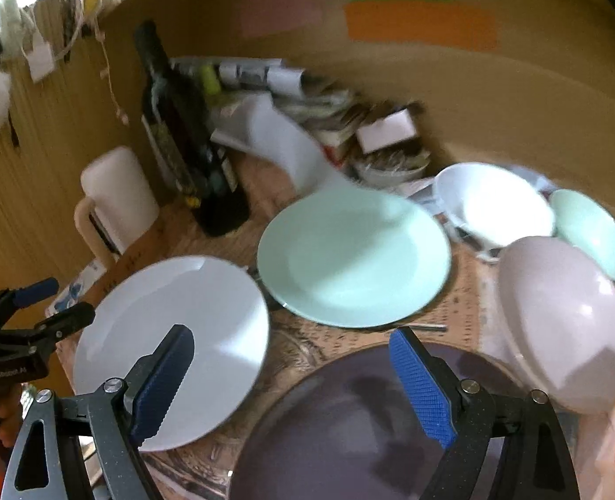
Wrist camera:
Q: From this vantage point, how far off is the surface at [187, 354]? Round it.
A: I'd estimate 4in.
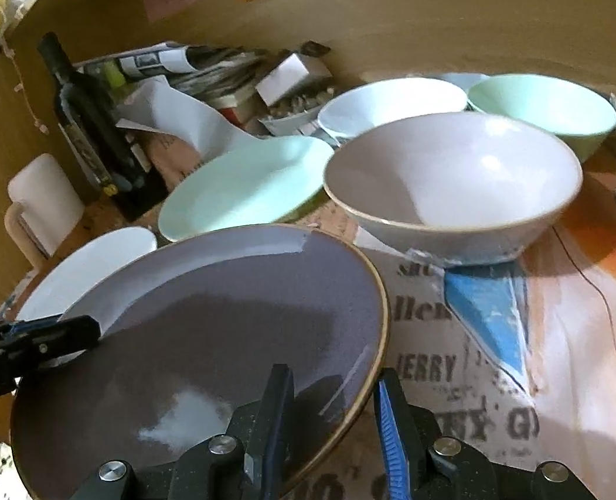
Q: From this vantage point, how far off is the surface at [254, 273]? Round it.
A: I'd estimate 8in.
